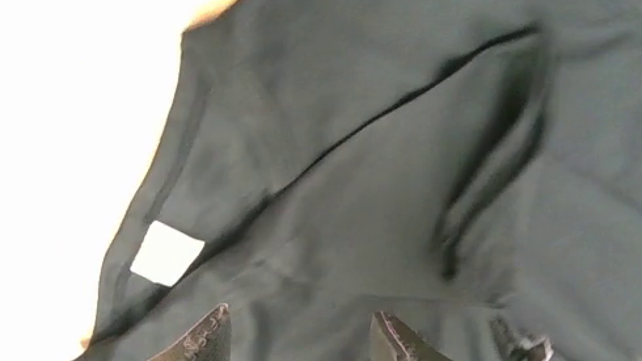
If the camera stays put, does the dark cloth at (450, 134) need to go right or left to end up horizontally centred?

left

in the photo, does the dark cloth at (450, 134) have to go down or up to get to the white label?

down

Pick the white label as your reference: is the dark cloth at (450, 134) to the left or to the right in the frame?

right

